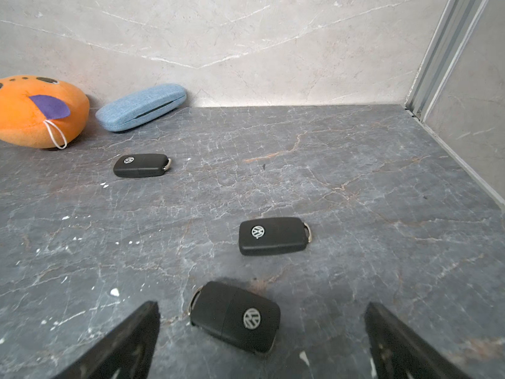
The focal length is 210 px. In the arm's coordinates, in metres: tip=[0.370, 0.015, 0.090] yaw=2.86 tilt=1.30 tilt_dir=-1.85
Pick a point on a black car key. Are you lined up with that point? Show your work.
Black car key: at (235, 315)
Spot straight below the gripper: (267, 353)
Error right in the picture ≈ -0.024 m
Error up in the picture ≈ 0.020 m
Picture right, in the arm's axes = (cos(yaw), sin(yaw)) = (cos(2.86), sin(2.86)) = (-0.961, 0.278)
Picture up, in the arm's axes = (-sin(yaw), cos(yaw)) = (-0.278, -0.961)
Move = error right * picture right + error up * picture up = -0.024 * (-0.961, 0.278) + 0.020 * (-0.278, -0.961) = (0.018, -0.026) m
Target = tip + move = (0.370, 0.015) + (0.018, -0.026) = (0.388, -0.011) m
Length of the move = sqrt(0.018^2 + (-0.026)^2) = 0.032 m
Lined up (within 0.02 m)? 0.032 >= 0.02, so no
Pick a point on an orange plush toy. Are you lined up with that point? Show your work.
Orange plush toy: at (33, 111)
Spot straight below the gripper: (267, 353)
Error right in the picture ≈ -0.297 m
Error up in the picture ≈ 0.221 m
Picture right, in the arm's axes = (cos(yaw), sin(yaw)) = (cos(2.86), sin(2.86)) = (-0.961, 0.278)
Picture up, in the arm's axes = (-sin(yaw), cos(yaw)) = (-0.278, -0.961)
Move = error right * picture right + error up * picture up = -0.297 * (-0.961, 0.278) + 0.221 * (-0.278, -0.961) = (0.224, -0.295) m
Target = tip + move = (0.370, 0.015) + (0.224, -0.295) = (0.594, -0.280) m
Length of the move = sqrt(0.224^2 + (-0.295)^2) = 0.370 m
Lined up (within 0.02 m)? 0.370 >= 0.02, so no
